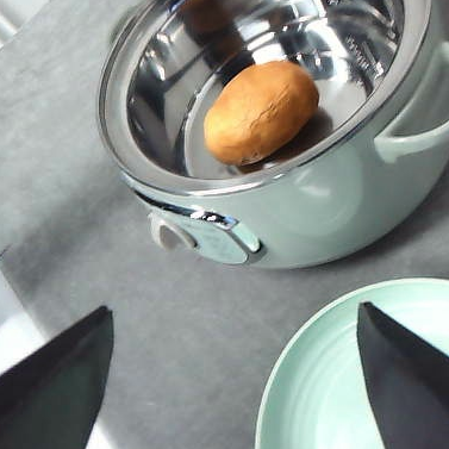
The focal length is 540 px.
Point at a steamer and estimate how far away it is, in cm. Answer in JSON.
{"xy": [318, 197], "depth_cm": 31.6}
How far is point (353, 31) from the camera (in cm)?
42.4
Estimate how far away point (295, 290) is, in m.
0.408
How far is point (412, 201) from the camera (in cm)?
35.5
